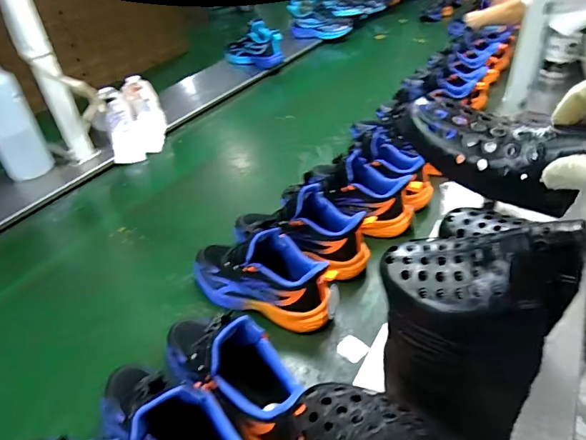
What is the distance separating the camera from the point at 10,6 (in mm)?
865

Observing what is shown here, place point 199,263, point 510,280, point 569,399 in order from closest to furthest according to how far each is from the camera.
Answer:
point 510,280 → point 569,399 → point 199,263

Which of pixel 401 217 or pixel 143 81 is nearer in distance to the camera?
pixel 401 217

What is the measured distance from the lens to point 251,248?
58.9 centimetres

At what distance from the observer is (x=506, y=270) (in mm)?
341

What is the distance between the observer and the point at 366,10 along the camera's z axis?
7.145ft

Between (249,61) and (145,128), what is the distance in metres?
0.710

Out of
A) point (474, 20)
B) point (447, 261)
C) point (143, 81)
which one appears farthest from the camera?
point (474, 20)

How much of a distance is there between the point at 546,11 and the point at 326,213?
39.8 centimetres

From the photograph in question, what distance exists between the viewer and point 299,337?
2.028ft

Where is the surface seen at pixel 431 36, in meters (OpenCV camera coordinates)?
(0.659, -0.869, 1.991)

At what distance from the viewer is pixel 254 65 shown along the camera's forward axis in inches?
65.40

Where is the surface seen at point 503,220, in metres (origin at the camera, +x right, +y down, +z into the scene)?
(0.221, 0.000, 0.442)

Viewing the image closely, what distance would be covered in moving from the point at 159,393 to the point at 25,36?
0.871 metres

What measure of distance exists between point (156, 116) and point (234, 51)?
62.5 cm

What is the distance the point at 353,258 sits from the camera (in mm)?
684

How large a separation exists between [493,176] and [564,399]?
351 millimetres

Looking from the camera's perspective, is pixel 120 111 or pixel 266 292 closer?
pixel 266 292

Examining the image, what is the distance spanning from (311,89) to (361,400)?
1422mm

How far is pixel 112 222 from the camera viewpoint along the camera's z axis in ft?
3.649

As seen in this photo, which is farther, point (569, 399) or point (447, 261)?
point (569, 399)

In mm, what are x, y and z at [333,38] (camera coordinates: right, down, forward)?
(189, -850, 1971)

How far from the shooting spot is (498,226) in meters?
0.429
